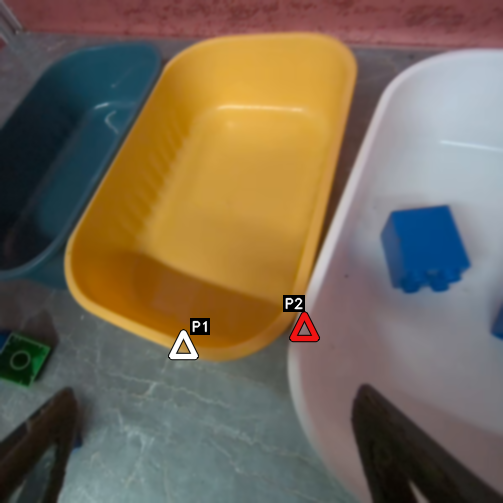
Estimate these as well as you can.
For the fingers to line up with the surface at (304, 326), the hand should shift 0.047 m right.
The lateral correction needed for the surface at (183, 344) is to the left.
